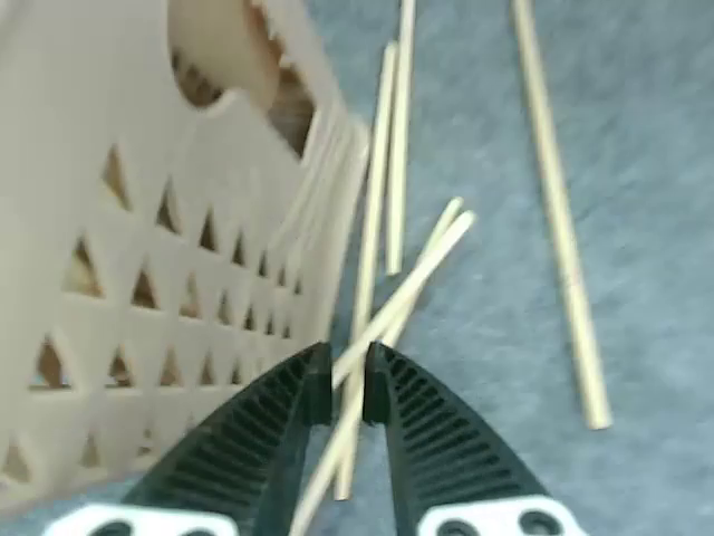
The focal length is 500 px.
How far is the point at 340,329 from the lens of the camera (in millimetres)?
209

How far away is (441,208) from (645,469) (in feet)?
0.40

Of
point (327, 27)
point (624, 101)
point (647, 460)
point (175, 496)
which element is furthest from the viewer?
point (327, 27)

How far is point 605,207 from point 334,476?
5.81 inches

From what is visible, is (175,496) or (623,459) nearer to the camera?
(175,496)

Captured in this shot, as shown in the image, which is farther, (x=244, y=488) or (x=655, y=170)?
(x=655, y=170)

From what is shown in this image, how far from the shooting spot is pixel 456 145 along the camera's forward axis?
22.1cm

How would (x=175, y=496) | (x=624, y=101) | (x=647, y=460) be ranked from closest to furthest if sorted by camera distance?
(x=175, y=496)
(x=647, y=460)
(x=624, y=101)

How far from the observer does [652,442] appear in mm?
171

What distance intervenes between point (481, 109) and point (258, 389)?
6.57 inches

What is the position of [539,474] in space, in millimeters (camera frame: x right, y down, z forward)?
(59, 72, 176)

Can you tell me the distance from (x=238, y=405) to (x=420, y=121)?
16.5 centimetres

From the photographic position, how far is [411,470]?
3.42 inches

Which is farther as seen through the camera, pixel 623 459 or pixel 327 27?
pixel 327 27

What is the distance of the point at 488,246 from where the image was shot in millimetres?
204

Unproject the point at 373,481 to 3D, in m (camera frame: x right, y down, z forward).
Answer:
(0.001, 0.079, 0.188)

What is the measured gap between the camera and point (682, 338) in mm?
178

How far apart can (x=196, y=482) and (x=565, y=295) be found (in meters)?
0.15

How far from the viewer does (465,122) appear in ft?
0.73

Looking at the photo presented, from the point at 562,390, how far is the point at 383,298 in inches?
2.99

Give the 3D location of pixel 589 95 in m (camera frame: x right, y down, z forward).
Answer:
(0.093, -0.073, 0.214)

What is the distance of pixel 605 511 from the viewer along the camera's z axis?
0.17 m

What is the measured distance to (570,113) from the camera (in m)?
0.21
